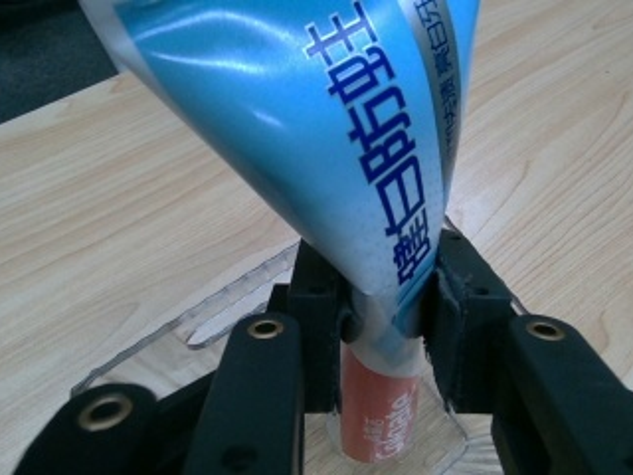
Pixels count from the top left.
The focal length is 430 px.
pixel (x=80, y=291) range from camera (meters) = 0.24
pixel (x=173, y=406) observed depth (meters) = 0.07
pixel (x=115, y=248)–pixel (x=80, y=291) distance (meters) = 0.03
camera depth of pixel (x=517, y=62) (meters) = 0.32
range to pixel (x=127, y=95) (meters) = 0.31
